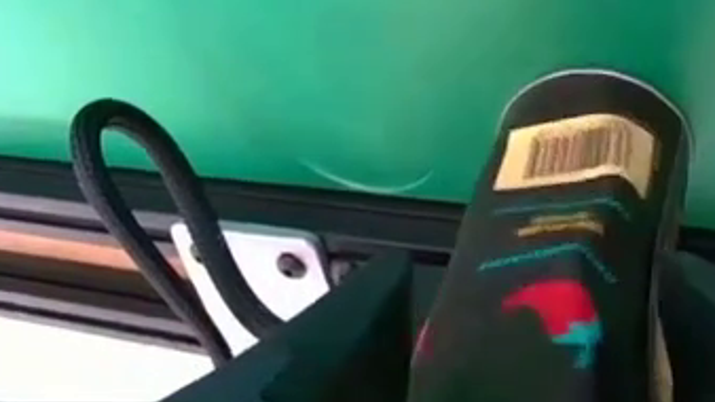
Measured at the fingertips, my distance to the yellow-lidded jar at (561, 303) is 0.9 cm.
